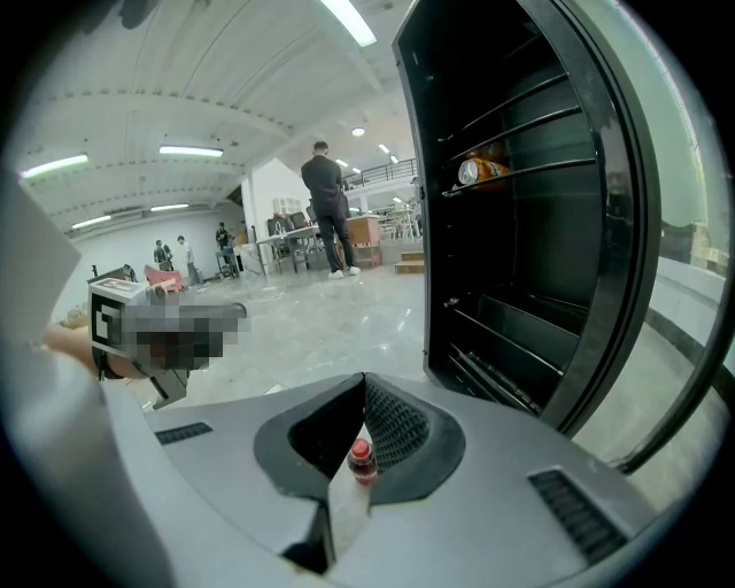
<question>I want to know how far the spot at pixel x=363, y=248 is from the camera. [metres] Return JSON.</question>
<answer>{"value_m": 2.67}</answer>
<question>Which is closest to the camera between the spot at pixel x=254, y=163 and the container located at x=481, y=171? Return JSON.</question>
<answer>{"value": "container located at x=481, y=171"}</answer>
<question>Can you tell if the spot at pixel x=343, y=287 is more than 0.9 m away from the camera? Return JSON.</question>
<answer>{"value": true}</answer>
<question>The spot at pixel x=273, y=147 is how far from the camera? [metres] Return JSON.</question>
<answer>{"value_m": 2.88}</answer>
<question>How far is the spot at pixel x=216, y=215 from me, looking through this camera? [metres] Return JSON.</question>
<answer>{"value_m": 4.94}</answer>
